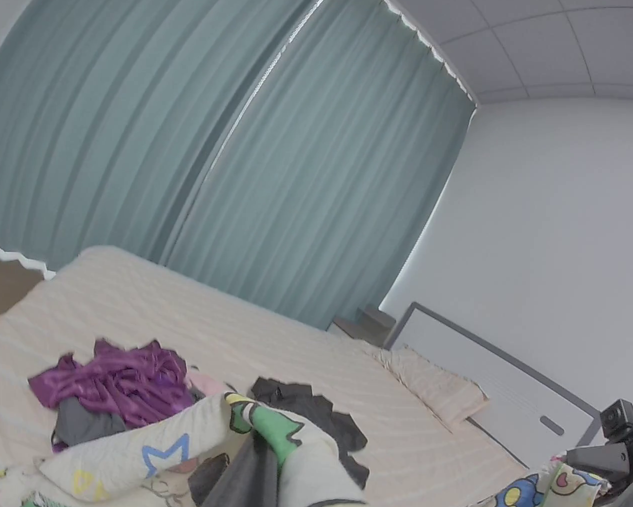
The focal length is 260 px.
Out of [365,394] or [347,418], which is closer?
[347,418]

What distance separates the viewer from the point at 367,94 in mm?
1729

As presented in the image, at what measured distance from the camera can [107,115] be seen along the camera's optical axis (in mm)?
1065

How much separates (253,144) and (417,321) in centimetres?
164.4

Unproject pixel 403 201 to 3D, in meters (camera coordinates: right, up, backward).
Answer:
(0.707, 0.426, -2.077)

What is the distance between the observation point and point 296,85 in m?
1.499

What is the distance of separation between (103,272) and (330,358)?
1.027 meters

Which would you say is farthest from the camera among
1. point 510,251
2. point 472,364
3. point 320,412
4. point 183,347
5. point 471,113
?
point 471,113

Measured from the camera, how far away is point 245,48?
1.302 m

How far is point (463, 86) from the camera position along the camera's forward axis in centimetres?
213.9

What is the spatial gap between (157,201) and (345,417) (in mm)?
1397

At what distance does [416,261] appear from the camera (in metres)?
2.151

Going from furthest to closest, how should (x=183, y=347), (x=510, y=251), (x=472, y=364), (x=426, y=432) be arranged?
(x=510, y=251), (x=472, y=364), (x=426, y=432), (x=183, y=347)

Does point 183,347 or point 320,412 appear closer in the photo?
point 320,412

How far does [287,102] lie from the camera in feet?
4.923

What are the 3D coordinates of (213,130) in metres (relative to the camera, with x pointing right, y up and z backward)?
(-0.560, 0.709, -1.339)

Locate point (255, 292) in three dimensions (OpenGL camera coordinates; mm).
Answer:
(-406, -257, -1676)

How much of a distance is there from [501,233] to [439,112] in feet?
3.819

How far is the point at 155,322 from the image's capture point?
2.085ft

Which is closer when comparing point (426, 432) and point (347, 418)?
point (347, 418)

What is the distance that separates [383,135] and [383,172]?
0.899ft

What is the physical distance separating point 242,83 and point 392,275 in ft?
5.945

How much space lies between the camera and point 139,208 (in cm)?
125.1
